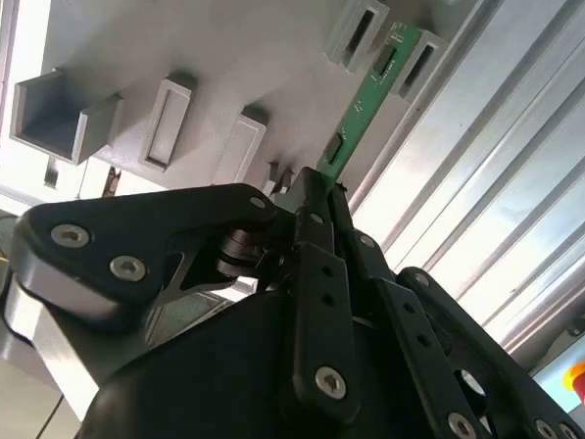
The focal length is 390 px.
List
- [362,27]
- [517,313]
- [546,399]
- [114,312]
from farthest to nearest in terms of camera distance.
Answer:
[517,313] → [362,27] → [546,399] → [114,312]

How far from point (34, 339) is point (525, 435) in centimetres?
10.3

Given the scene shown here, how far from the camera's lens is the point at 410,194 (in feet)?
0.888

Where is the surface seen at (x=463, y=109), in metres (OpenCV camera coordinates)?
(0.106, -0.069, 0.239)

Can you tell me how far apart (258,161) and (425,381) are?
0.195m

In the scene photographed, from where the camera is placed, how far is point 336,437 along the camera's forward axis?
0.063 m

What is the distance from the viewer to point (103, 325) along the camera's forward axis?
0.071m

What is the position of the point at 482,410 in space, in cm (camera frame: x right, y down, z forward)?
(4.7, 4.7, 9.5)

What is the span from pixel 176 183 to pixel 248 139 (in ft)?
0.207

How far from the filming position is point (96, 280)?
69mm

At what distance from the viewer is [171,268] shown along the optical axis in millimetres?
98

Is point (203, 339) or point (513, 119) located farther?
point (513, 119)

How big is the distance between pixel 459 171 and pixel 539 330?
18.0 cm

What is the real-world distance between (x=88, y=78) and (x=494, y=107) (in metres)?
0.247

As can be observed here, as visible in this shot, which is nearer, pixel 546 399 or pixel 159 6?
pixel 546 399

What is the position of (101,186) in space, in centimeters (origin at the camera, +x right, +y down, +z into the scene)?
(-13.6, -2.3, 27.4)

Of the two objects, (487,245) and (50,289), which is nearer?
(50,289)

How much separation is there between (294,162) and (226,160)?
4.3cm

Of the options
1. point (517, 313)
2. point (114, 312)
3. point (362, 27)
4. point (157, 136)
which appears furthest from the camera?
point (517, 313)

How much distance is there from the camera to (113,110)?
232mm

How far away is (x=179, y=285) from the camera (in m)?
0.101

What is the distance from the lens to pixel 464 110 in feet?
0.785

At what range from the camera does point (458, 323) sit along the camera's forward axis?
0.358 ft
